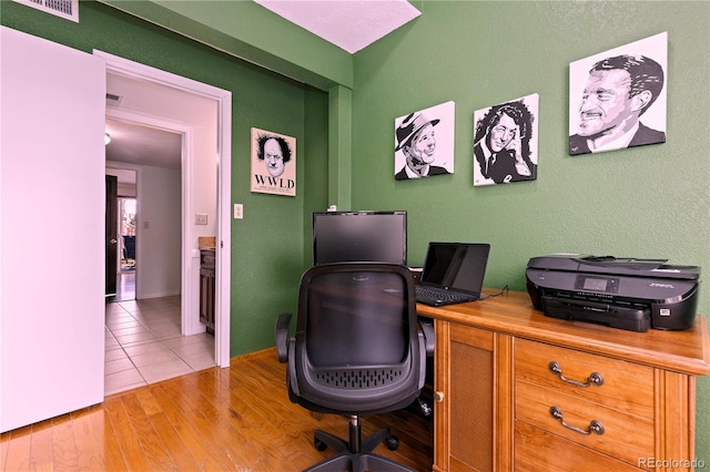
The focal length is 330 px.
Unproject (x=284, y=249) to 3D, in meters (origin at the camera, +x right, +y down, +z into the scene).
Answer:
(-0.66, 0.13, 3.05)

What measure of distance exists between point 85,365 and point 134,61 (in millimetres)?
1992

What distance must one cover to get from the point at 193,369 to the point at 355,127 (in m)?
2.34

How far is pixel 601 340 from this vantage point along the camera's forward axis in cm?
93

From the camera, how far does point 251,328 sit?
9.34 feet

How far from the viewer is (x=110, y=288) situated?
557 cm

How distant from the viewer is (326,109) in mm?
2941

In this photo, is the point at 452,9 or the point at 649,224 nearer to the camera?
the point at 649,224

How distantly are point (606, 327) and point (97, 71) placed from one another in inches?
113

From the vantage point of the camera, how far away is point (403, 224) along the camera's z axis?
1.98 m

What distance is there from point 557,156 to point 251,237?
2.29 metres

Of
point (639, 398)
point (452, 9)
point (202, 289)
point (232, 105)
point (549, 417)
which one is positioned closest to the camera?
point (639, 398)

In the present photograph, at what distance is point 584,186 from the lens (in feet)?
4.94

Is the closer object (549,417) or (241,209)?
(549,417)

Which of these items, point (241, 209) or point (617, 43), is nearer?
point (617, 43)

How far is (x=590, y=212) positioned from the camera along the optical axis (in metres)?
1.49

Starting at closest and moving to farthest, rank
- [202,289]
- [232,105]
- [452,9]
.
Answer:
[452,9]
[232,105]
[202,289]

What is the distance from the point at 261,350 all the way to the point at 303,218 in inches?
49.6

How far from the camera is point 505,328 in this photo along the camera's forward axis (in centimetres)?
112

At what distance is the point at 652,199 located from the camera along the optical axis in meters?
1.34

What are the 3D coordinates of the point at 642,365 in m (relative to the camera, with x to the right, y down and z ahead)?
(0.77, 0.35, 0.87)

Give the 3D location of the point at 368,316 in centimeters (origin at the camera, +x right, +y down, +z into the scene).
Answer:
(5, 31, 127)

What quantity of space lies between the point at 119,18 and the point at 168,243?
4388 millimetres
